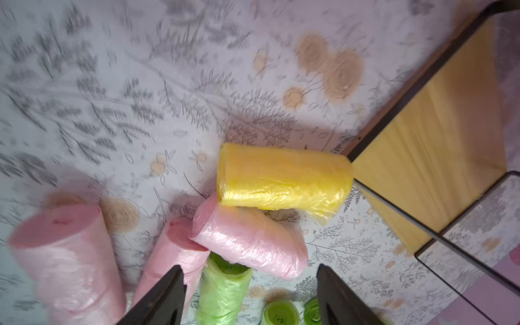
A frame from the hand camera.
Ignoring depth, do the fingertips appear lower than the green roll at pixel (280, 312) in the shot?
No.
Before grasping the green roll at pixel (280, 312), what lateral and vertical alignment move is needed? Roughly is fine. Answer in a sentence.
Jog 4 cm to the right and 24 cm down.
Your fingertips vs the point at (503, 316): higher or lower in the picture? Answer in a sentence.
The fingertips are higher in the picture.
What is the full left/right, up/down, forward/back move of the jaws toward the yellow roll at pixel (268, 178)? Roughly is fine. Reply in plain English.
Should be 1 cm to the right, 1 cm up and 8 cm forward.
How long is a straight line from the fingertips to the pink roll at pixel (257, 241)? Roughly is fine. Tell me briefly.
About 9 cm.
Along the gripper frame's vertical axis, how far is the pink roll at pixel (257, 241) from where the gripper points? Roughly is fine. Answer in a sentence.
In the gripper frame, the vertical correction needed to align with the pink roll at pixel (257, 241) is 6 cm down.
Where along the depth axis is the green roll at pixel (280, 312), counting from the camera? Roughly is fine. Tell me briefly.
Roughly 30 cm from the viewpoint.
